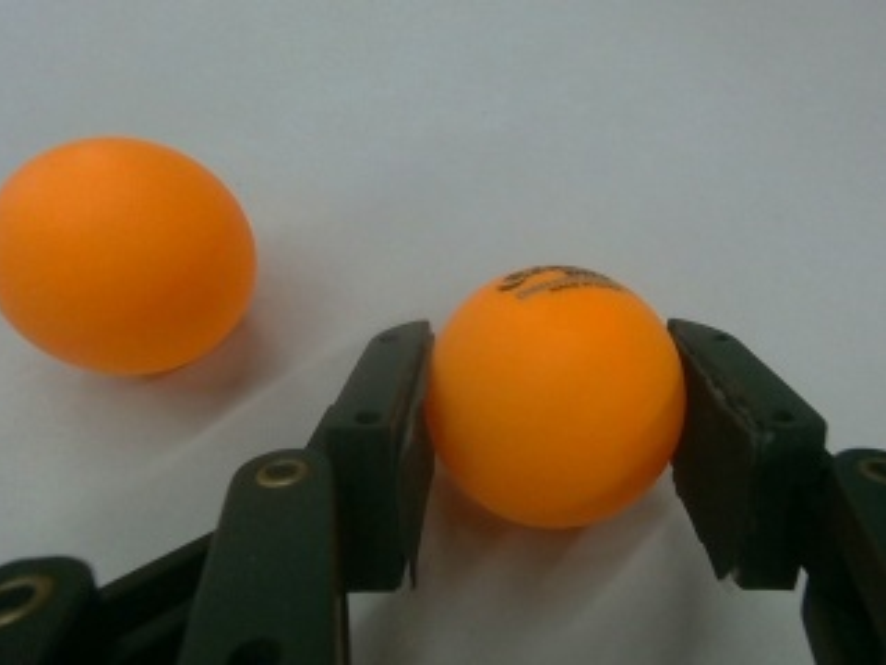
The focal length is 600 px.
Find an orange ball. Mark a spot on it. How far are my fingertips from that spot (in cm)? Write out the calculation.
Where the fingertips would meet: pixel (541, 372), depth ≈ 11.4 cm
Orange ball: pixel (557, 380), depth ≈ 6.7 cm
Forward = object depth - fingertip depth = 6.7 - 11.4 = -4.7 cm
Right of the fingertips ≈ -0.2 cm
Down from the fingertips ≈ -0.2 cm
Distance = √(forward² + right² + down²) = √((-4.7)² + (-0.2)² + (-0.2)²) = 4.7 cm
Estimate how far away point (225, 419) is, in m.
0.112
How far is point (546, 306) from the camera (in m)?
0.070
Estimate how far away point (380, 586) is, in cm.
7.3
